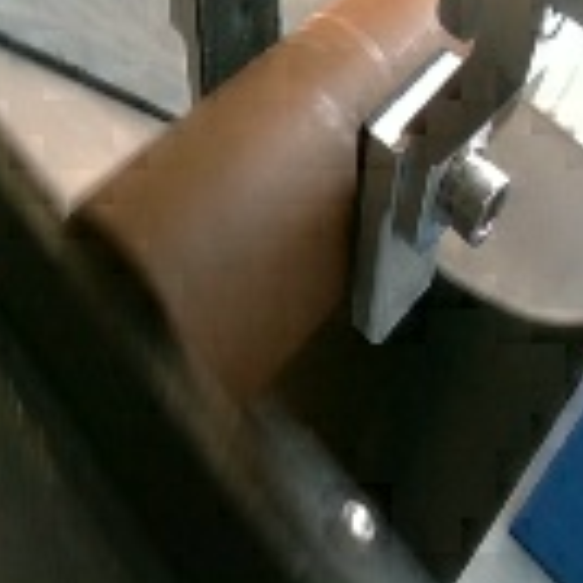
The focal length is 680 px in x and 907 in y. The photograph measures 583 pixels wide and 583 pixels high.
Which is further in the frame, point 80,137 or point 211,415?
point 80,137

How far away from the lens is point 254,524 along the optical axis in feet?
0.296

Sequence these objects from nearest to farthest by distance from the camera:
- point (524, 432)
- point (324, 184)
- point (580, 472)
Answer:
1. point (324, 184)
2. point (524, 432)
3. point (580, 472)

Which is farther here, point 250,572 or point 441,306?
point 441,306

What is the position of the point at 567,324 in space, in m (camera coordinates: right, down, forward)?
(0.067, 0.006, 0.165)

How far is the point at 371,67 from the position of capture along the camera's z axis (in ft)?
0.422

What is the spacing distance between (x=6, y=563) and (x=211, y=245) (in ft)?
0.166

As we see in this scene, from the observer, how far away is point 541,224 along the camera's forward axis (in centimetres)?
59.1

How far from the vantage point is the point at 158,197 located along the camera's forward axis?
0.109 m

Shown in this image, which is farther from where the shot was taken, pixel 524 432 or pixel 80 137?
pixel 80 137

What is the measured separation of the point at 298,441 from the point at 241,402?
0.244 ft

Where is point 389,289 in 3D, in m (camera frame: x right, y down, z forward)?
(0.018, 0.000, 0.129)

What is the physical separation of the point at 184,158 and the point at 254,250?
0.017 metres

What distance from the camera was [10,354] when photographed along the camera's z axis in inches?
5.76

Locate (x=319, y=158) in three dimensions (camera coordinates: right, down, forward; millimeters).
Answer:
(5, -17, 118)

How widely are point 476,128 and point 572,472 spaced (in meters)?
0.181

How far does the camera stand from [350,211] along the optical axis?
0.394 ft

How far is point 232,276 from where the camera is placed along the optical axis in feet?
0.356

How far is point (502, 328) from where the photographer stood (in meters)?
0.172

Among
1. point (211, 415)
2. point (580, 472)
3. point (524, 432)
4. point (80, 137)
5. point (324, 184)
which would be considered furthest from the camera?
point (80, 137)

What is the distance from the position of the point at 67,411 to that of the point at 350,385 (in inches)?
3.21

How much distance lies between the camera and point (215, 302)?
0.352 ft

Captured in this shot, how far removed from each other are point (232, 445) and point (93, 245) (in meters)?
0.035
